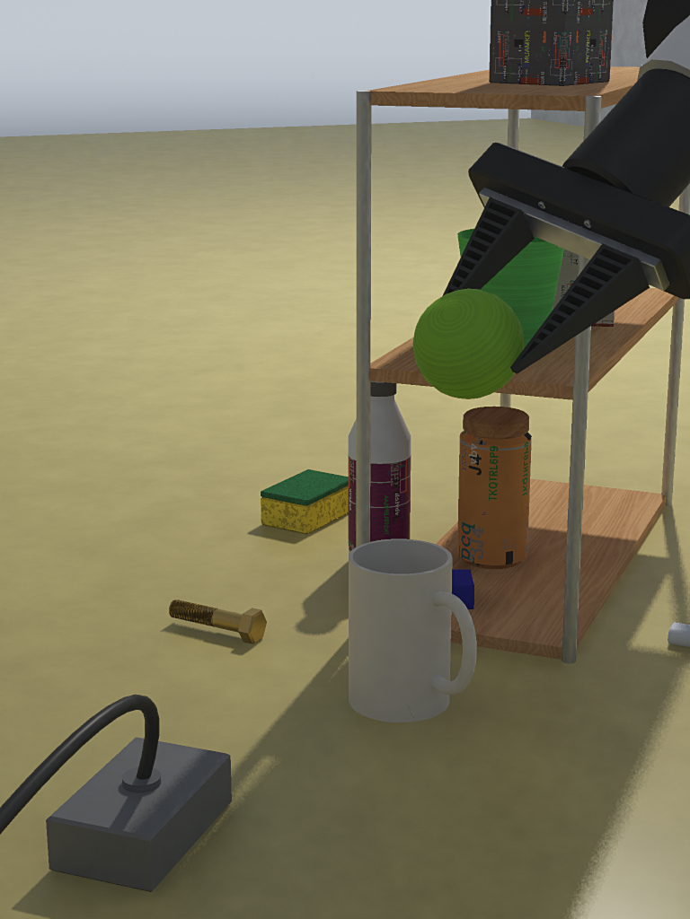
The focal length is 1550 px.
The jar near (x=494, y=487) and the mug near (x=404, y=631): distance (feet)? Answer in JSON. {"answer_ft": 1}
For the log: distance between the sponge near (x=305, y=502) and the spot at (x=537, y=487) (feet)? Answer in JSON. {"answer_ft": 1}
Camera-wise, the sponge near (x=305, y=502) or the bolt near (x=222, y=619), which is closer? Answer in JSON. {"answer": "bolt"}
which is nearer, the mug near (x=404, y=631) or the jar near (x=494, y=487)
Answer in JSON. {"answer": "mug"}
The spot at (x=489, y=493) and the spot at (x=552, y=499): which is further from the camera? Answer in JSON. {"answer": "spot at (x=552, y=499)"}
